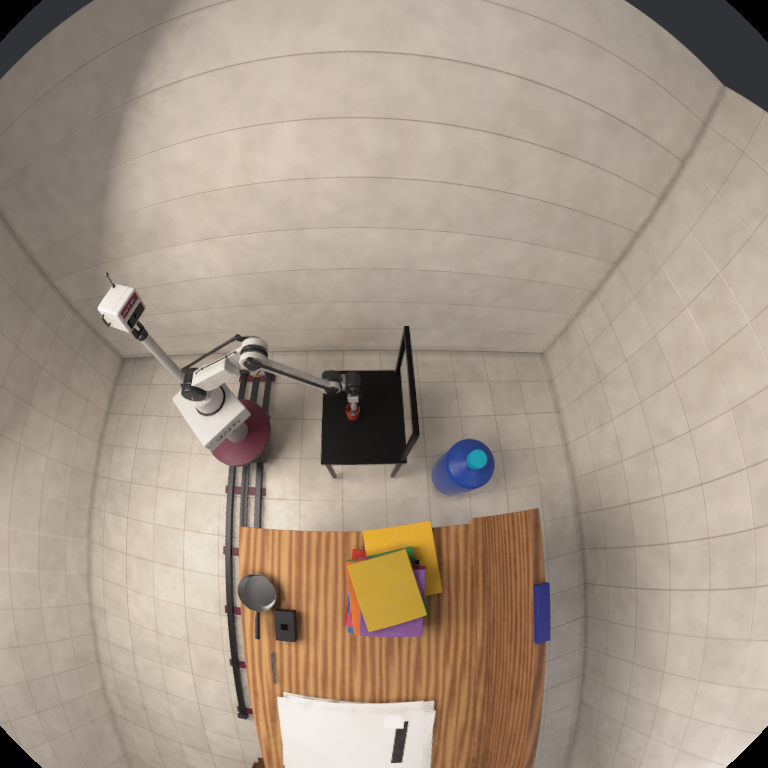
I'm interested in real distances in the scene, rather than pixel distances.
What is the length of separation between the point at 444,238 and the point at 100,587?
368.8 cm

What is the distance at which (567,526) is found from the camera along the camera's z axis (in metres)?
1.965

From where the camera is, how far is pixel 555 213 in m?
1.325

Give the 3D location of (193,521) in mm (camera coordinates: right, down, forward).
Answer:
(-1392, 1005, 1813)

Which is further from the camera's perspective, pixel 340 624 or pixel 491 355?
pixel 491 355

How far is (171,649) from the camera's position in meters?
1.310

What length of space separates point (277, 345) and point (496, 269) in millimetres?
1742

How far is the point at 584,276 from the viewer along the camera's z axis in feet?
5.710

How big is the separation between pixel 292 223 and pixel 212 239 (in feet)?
1.573

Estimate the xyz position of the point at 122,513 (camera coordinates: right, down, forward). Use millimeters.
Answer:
(-2134, 1057, 1733)

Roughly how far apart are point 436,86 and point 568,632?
342.3 centimetres

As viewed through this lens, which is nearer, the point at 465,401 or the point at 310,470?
the point at 310,470

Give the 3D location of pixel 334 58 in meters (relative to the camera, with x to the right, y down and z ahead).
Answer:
(-0.181, -1.192, 0.672)

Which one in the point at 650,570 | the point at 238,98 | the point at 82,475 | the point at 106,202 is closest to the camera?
the point at 238,98

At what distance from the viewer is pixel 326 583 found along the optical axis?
3.737 feet

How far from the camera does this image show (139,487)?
1.855m

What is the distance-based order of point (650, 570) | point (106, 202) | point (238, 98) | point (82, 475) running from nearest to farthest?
point (238, 98) → point (106, 202) → point (650, 570) → point (82, 475)

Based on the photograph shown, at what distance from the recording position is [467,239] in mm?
1541

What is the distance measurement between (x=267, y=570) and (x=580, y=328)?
2608 millimetres

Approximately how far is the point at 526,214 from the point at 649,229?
0.871 m

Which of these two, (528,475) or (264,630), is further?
(528,475)

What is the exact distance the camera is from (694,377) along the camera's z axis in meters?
1.048

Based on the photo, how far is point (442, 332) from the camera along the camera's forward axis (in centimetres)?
235.3
